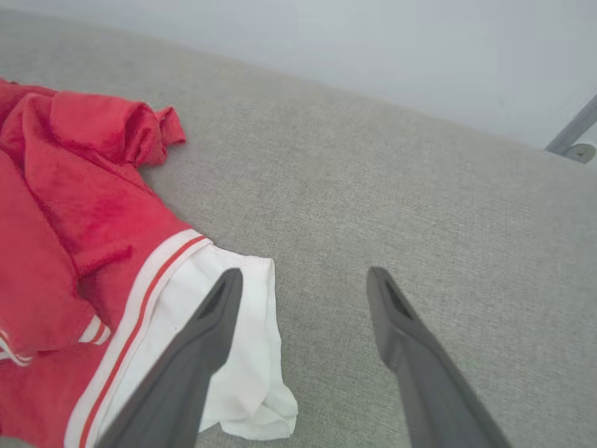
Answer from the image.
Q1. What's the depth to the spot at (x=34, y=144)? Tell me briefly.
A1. 19.5 cm or so.

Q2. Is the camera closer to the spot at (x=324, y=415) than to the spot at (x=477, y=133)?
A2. Yes

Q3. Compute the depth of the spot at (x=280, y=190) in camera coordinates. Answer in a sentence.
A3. It's about 25.8 cm away.

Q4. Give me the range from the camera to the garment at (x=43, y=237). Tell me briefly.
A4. Roughly 17.7 cm from the viewpoint.

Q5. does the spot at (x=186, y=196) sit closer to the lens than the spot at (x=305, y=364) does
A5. No

